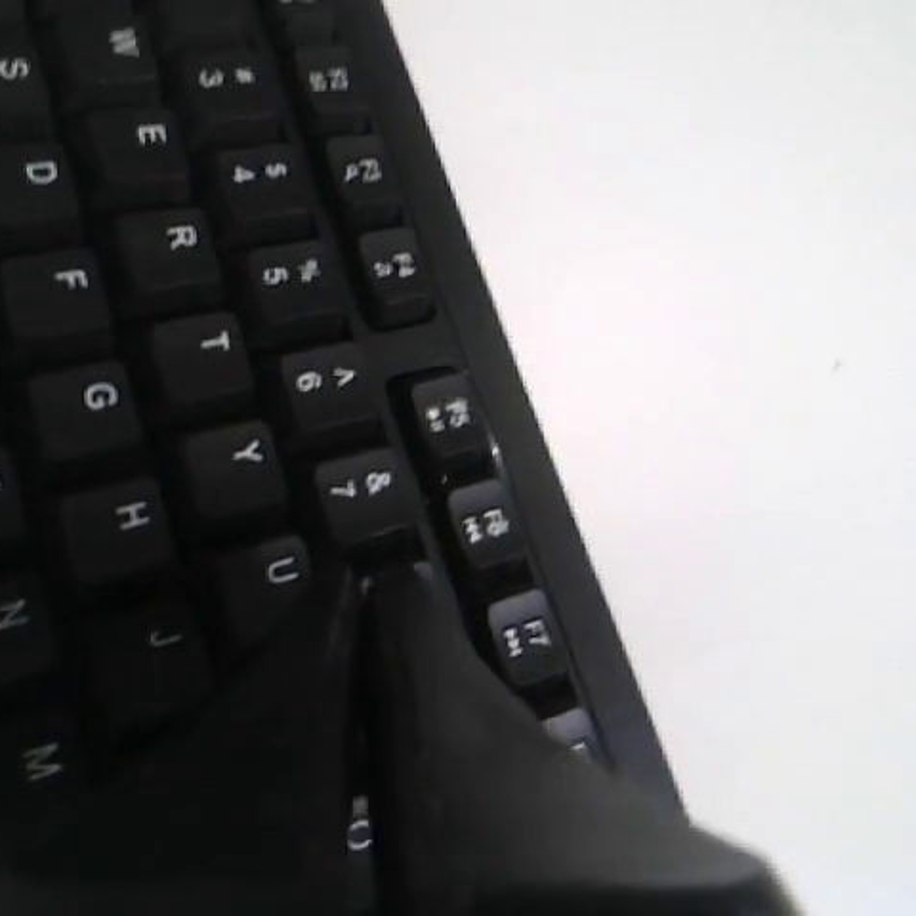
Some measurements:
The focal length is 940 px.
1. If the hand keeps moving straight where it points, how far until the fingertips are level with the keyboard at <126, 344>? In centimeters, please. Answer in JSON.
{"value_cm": 4.3}
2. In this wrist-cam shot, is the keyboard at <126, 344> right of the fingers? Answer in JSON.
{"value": false}
